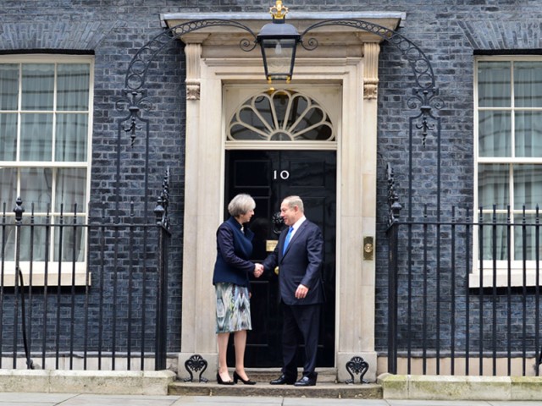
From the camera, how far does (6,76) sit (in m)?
11.1

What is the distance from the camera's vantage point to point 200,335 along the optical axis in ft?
33.9

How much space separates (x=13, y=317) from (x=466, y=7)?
559cm

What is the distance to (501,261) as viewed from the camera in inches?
418

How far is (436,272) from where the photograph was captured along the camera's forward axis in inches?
402

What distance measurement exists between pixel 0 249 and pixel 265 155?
2.96m

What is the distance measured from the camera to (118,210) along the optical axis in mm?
10188

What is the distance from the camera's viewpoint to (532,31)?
10609 millimetres

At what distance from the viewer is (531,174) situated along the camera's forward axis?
10.8 m

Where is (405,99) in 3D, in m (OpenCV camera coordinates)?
(1.38, -1.07, 10.62)

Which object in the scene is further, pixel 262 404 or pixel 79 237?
pixel 79 237

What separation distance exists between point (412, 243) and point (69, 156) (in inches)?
147

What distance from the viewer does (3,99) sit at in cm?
1109

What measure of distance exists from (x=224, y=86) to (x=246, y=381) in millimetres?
3175

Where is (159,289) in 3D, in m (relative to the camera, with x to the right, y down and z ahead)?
(-1.03, 0.80, 9.54)

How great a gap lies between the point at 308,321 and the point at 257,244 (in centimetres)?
150

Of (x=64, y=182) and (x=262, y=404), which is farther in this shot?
(x=64, y=182)

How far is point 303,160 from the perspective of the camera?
10.8 metres

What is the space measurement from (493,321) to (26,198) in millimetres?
5033

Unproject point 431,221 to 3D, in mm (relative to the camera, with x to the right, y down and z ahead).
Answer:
(1647, 187, 10586)
